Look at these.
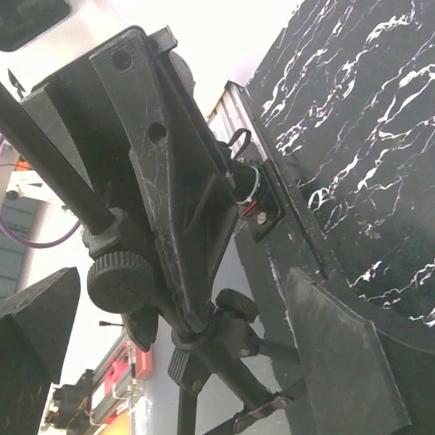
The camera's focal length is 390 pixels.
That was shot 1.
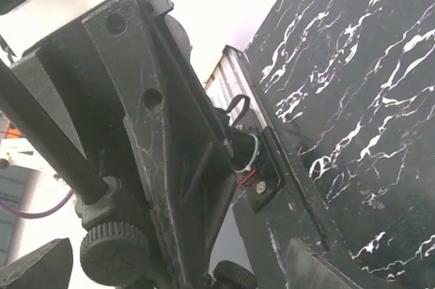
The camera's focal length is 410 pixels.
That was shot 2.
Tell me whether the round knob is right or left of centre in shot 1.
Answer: left
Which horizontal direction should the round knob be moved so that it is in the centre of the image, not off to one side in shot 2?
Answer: right
